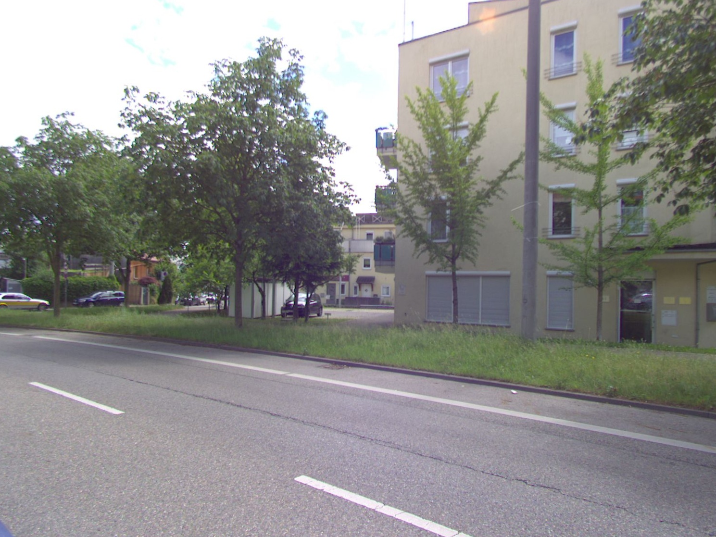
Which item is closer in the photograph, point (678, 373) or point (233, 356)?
point (678, 373)

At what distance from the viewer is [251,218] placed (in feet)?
46.9

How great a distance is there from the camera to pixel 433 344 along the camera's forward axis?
1080 cm

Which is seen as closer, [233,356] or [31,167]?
[233,356]

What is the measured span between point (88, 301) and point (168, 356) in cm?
3215

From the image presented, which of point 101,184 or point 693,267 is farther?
point 101,184

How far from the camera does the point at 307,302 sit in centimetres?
2383

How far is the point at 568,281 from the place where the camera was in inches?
679

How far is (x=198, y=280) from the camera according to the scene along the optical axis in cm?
2489

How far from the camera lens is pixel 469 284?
63.2ft

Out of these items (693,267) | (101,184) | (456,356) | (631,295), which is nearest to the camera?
(456,356)

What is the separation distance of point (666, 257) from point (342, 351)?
1047 cm

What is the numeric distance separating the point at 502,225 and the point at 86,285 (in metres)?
36.1

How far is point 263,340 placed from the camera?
12620 mm

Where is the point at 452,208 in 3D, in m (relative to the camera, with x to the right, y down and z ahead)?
(3.23, -1.97, 16.39)

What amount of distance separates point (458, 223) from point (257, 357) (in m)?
8.35

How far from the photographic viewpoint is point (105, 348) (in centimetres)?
1266

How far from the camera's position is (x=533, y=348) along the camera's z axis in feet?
29.2

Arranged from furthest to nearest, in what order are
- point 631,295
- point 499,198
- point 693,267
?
point 499,198 → point 631,295 → point 693,267

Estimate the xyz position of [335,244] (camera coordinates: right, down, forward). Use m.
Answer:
(-0.68, -0.67, 14.27)

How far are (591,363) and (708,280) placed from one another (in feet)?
32.1

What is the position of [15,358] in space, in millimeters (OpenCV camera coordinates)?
(-7398, 1891, 10350)

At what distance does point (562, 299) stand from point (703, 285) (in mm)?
4164
